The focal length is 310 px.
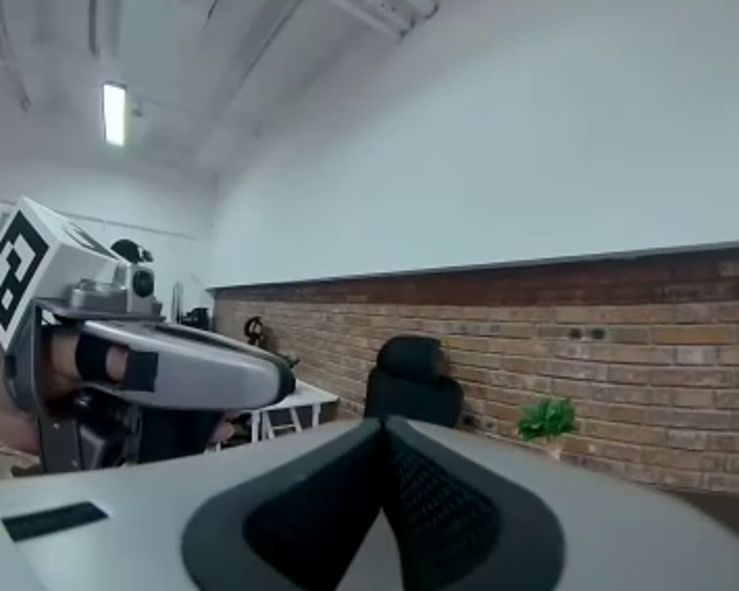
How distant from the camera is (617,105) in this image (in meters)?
0.668

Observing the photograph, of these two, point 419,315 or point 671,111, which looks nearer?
point 671,111

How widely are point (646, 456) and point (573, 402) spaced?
0.913 ft

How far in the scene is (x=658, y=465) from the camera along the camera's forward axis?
64.3 centimetres

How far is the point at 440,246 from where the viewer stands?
116.1 cm

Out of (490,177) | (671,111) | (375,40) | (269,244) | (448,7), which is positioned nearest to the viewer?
(671,111)

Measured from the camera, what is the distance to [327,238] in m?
1.777

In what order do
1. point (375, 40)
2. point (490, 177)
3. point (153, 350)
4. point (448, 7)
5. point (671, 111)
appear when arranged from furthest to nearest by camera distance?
point (375, 40), point (448, 7), point (490, 177), point (671, 111), point (153, 350)

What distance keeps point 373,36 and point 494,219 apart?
5.292ft

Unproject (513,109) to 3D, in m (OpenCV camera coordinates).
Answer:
(0.509, -0.662, 0.940)

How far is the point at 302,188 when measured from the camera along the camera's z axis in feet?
6.901

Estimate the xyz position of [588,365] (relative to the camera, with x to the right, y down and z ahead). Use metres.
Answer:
(0.672, 0.230, 0.845)

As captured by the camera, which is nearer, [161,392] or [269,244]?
[161,392]

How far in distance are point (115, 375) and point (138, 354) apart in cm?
2.0

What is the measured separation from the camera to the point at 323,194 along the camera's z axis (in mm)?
1867

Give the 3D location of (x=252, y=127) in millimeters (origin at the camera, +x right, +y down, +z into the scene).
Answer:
(-1288, -1783, 3037)

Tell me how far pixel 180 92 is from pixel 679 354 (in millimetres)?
3939

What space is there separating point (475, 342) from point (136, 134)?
14.523 feet

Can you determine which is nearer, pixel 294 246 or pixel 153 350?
pixel 153 350

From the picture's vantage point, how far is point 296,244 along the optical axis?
81.98 inches

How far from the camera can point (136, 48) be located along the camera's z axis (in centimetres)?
169.2

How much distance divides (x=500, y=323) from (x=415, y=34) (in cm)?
155.9

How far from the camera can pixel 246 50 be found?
2.047m
